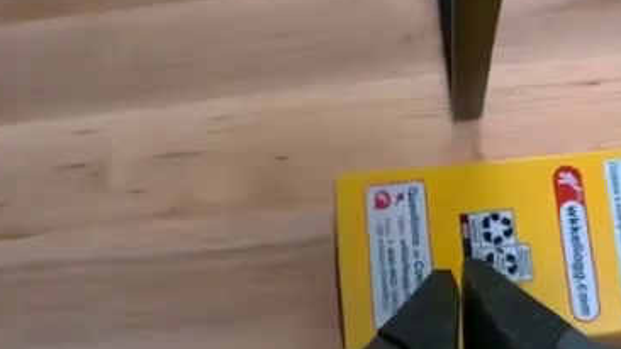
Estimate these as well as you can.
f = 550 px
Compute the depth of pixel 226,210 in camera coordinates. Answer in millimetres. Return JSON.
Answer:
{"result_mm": 215}
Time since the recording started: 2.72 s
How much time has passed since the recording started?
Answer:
2.72 s
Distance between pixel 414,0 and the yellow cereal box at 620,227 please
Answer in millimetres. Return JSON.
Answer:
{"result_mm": 124}
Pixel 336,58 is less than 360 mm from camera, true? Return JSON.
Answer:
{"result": true}
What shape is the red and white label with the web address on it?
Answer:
A long, rounded capsule shape
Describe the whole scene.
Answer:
A yellow box with printed labels and recycling symbols lies on a light wooden surface, partly cut off at the right. Dark gripper fingers reach in at the bottom, in front of the box. A dark, narrow bar-like object comes in from the top edge.
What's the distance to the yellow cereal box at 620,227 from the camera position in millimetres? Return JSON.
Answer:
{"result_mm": 126}
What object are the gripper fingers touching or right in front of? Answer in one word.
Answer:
Box
